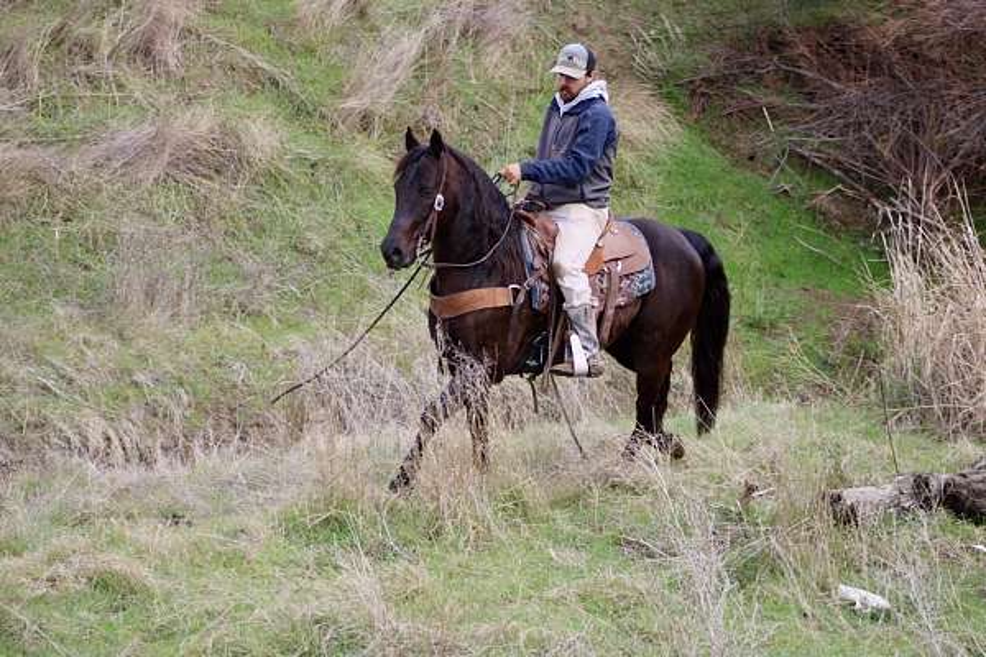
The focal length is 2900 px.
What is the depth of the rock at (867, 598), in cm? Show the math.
Opposite edges: (836, 592), (891, 607)
Real span ≈ 23.6 cm
Span in pixels = √((891 - 836)² + (607 - 592)²) = 57 px
Depth = focal length · real span / span in pixels = 2900 · 23.6 / 57 = 1200.7 cm
